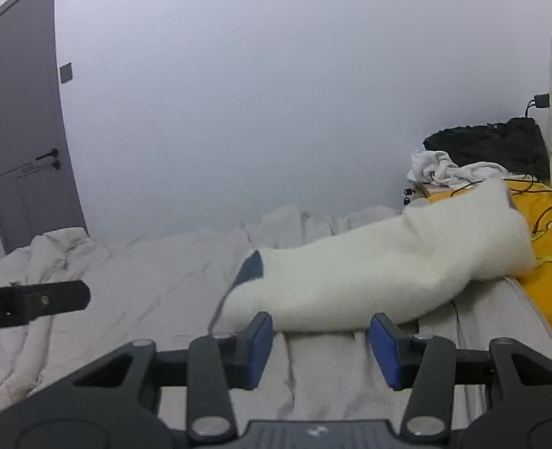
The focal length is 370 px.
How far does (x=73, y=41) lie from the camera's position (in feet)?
4.666

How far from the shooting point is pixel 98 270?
85.7cm

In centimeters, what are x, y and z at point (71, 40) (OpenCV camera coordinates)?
(-102.9, -89.7, 142.0)

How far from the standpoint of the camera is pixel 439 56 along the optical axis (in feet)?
3.519

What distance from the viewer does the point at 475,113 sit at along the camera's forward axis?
3.615 feet

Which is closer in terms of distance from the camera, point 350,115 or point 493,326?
point 493,326

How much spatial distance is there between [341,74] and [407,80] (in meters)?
0.232

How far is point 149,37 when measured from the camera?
133.1 centimetres

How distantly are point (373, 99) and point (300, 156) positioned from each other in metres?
0.341

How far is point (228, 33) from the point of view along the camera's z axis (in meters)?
1.246

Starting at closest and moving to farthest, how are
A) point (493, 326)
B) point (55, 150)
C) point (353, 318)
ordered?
1. point (493, 326)
2. point (353, 318)
3. point (55, 150)

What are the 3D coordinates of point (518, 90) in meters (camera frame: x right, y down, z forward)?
(0.844, -0.494, 1.027)

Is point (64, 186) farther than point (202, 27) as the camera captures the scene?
Yes

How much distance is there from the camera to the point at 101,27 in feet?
4.481

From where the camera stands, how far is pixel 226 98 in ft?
4.380

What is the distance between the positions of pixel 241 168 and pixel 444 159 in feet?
2.478

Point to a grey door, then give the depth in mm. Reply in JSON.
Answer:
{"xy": [18, 124], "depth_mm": 1673}

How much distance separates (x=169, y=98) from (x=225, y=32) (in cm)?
35.0
